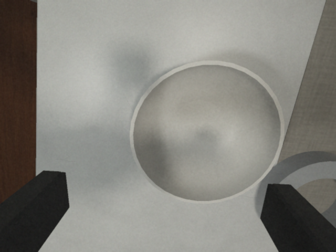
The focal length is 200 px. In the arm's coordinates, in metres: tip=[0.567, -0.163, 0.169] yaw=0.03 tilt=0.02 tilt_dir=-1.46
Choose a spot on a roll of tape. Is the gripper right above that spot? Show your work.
Roll of tape: at (301, 174)
Spot straight below the gripper: (169, 122)
Error right in the picture ~ 0.141 m
Error up in the picture ~ -0.042 m
Picture right, in the arm's axes = (cos(yaw), sin(yaw)) = (cos(0.03), sin(0.03)) = (1.000, 0.030)
Picture up, in the arm's axes = (-sin(yaw), cos(yaw)) = (-0.030, 1.000)
Move = error right * picture right + error up * picture up = 0.141 * (1.000, 0.030) + (-0.042) * (-0.030, 1.000) = (0.142, -0.038) m
Goal = tip + move = (0.567, -0.163) + (0.142, -0.038) = (0.709, -0.201) m
Distance to move = sqrt(0.142**2 + (-0.038)**2) = 0.147 m
Lined up (within 0.02 m)? 0.147 >= 0.02, so no
